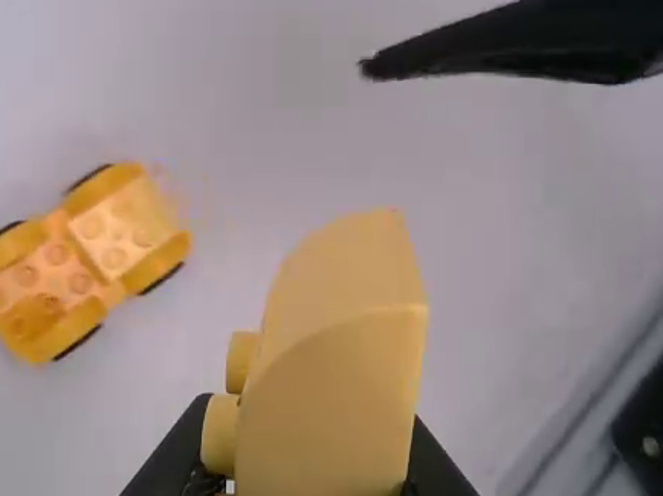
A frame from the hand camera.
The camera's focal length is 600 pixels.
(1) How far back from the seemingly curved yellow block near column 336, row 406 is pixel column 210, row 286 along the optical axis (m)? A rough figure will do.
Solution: 0.25
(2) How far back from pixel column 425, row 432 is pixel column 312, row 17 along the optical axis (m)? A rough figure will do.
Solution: 0.28
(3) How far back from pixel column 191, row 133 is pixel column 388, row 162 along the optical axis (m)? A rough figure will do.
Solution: 0.06
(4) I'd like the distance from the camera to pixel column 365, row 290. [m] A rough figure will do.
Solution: 0.07
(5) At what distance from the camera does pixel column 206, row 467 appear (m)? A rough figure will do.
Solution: 0.07
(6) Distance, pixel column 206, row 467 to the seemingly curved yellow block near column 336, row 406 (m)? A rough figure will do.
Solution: 0.02
